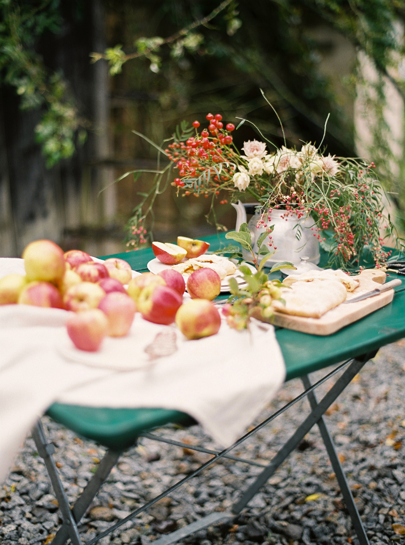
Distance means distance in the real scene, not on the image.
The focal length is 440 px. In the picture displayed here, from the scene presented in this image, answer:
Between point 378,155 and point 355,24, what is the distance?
1.07 metres

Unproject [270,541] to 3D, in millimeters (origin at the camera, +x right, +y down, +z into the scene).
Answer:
(243, 967, 1567)

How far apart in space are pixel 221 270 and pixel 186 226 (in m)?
2.76

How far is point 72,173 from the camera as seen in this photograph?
10.7 ft

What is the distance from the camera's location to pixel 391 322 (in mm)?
1083

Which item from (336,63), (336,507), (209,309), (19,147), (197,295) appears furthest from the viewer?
(336,63)

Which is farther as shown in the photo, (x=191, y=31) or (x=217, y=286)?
(x=191, y=31)

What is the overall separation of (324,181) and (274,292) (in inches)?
25.5

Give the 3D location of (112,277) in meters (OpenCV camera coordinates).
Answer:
(-0.23, 0.01, 1.14)

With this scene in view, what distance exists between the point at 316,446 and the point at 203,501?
0.62 metres

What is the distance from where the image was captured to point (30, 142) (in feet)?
10.0

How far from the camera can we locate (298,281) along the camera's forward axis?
47.9 inches

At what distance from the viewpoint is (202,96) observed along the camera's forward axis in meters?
3.79

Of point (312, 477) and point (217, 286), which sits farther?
point (312, 477)

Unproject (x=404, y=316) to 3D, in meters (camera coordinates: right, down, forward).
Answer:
(0.52, 0.11, 1.12)

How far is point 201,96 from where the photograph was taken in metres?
3.79

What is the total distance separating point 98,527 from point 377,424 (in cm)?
142

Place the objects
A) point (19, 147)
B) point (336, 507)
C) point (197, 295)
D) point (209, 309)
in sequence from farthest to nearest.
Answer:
1. point (19, 147)
2. point (336, 507)
3. point (197, 295)
4. point (209, 309)

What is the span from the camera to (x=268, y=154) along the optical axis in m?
1.55

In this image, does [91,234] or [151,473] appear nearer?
[151,473]

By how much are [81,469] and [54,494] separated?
142 millimetres

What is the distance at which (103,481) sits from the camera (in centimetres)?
85

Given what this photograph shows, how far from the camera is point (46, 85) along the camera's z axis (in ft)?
9.84
